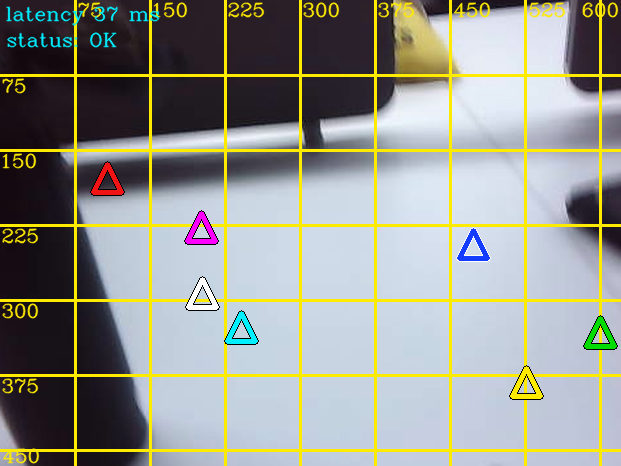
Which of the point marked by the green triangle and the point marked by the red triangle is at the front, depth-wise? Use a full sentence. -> Between the point marked by the green triangle and the point marked by the red triangle, the lens is nearest to the point marked by the green triangle.
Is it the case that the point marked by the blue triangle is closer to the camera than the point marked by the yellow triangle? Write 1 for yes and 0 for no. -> 0
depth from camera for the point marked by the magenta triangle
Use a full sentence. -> The depth of the point marked by the magenta triangle is 0.549 m.
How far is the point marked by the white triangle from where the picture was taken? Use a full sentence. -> In camera coordinates, the point marked by the white triangle has a depth of 0.448 m.
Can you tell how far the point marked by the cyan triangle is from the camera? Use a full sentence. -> Relative to the camera, the point marked by the cyan triangle sits at a depth of 0.405 m.
